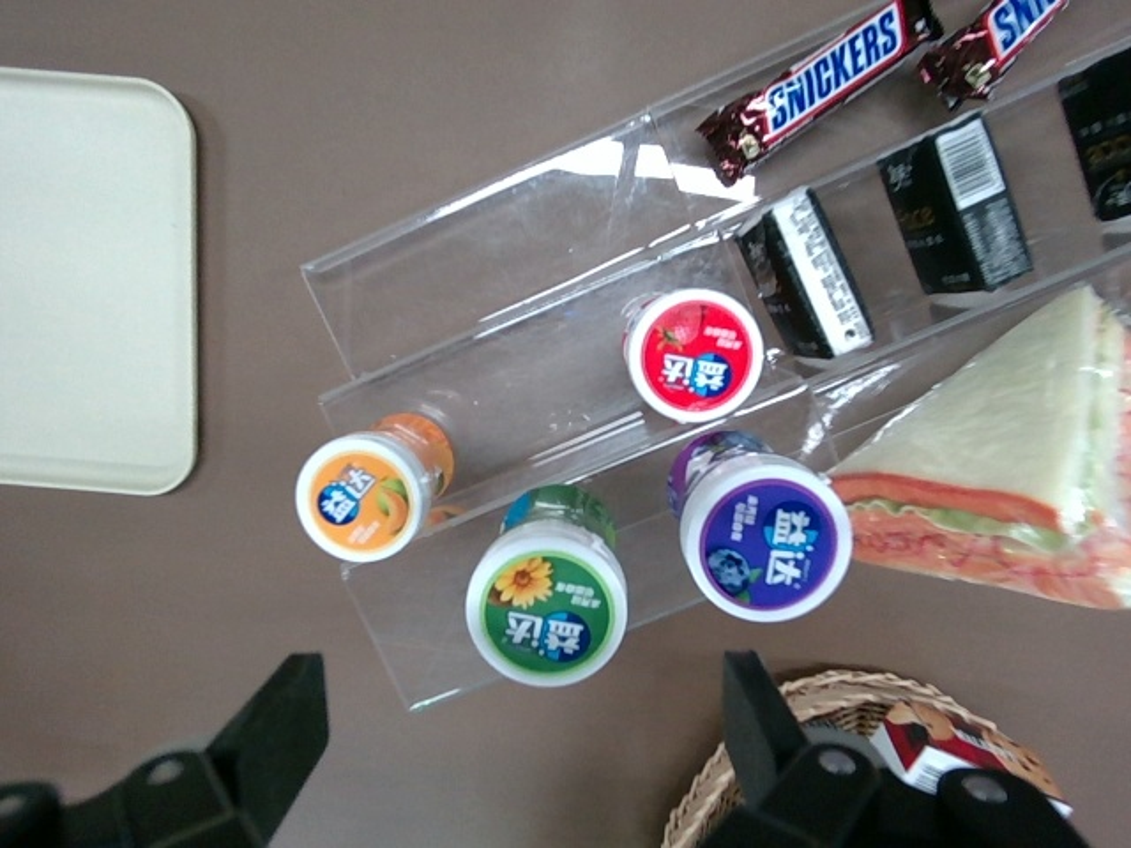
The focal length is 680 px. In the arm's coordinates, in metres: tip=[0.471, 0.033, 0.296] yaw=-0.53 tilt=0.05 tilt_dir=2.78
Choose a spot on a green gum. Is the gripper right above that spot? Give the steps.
Green gum: pixel (546, 608)
Where the gripper would land: (554, 555)
Offset right in the picture ~ -0.003 m
Offset up in the picture ~ -0.018 m
Picture right, in the arm's axes = (cos(yaw), sin(yaw)) = (cos(-0.53), sin(-0.53)) = (0.863, -0.506)
Picture up, in the arm's axes = (-sin(yaw), cos(yaw)) = (0.506, 0.863)
Move = offset right * picture right + offset up * picture up = -0.003 * (0.863, -0.506) + (-0.018) * (0.506, 0.863) = (-0.012, -0.014) m
Goal = tip + move = (0.471, 0.033) + (-0.012, -0.014) = (0.459, 0.019) m
Distance to move = sqrt((-0.012)**2 + (-0.014)**2) = 0.018 m
Lined up (within 0.02 m)? 0.018 < 0.02, so yes
